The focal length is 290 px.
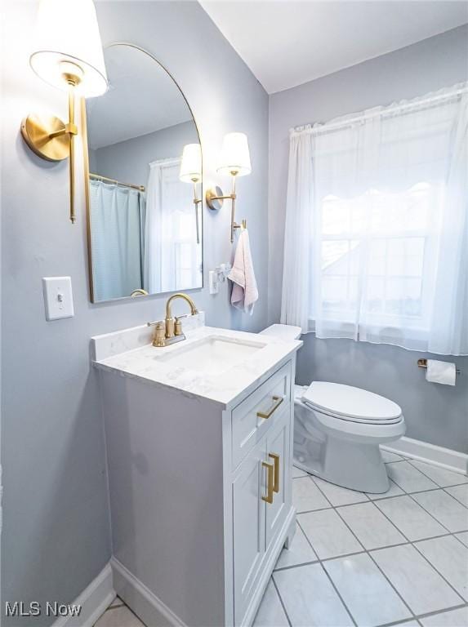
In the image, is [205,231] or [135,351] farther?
[205,231]

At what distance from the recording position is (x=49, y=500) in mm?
861

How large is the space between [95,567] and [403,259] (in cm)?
205

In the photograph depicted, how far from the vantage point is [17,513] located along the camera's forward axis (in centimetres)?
78

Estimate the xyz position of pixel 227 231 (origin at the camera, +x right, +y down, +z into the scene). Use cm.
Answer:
(-4, -47, 163)

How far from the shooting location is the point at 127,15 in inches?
38.5

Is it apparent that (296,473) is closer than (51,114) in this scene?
No

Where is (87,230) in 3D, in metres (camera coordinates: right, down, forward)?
(-0.46, -0.26, 0.90)

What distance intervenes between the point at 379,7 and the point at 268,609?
2617mm

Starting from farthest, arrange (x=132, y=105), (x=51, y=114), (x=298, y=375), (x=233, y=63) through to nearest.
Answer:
(x=298, y=375) > (x=233, y=63) > (x=132, y=105) > (x=51, y=114)

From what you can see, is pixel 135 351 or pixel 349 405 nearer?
pixel 135 351

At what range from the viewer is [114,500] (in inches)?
40.5

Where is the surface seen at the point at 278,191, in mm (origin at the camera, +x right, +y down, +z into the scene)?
(323, -894, 2088)

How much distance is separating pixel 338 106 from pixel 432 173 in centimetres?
73

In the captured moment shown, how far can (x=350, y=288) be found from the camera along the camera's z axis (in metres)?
1.87

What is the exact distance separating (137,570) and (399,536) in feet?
3.73

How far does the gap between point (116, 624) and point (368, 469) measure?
50.8 inches

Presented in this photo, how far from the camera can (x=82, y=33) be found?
686 mm

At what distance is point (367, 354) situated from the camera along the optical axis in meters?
1.92

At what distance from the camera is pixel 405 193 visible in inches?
65.2

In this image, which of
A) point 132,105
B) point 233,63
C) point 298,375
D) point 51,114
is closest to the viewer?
point 51,114

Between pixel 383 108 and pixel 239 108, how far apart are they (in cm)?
84

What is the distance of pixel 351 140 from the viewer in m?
1.77
